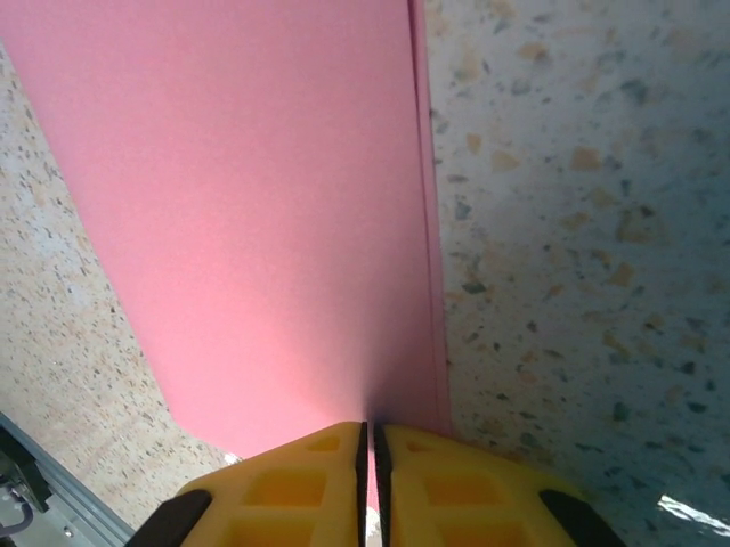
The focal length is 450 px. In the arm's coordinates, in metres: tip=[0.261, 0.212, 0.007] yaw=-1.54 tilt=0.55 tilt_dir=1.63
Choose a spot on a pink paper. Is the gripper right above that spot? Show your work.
Pink paper: at (240, 141)
Where the gripper would land: (376, 439)
Error right in the picture ≈ -0.026 m
Error up in the picture ≈ 0.060 m
Picture right, in the arm's axes = (cos(yaw), sin(yaw)) = (cos(-1.54), sin(-1.54)) = (0.031, -1.000)
Picture up, in the arm's axes = (-sin(yaw), cos(yaw)) = (1.000, 0.031)
Move = error right × picture right + error up × picture up = -0.026 × (0.031, -1.000) + 0.060 × (1.000, 0.031) = (0.059, 0.028) m
Target = tip + move = (0.261, 0.212) + (0.059, 0.028) = (0.320, 0.240) m
Length of the move = √(0.059² + 0.028²) = 0.065 m
Lined up (within 0.02 m)? 0.065 ≥ 0.02, so no
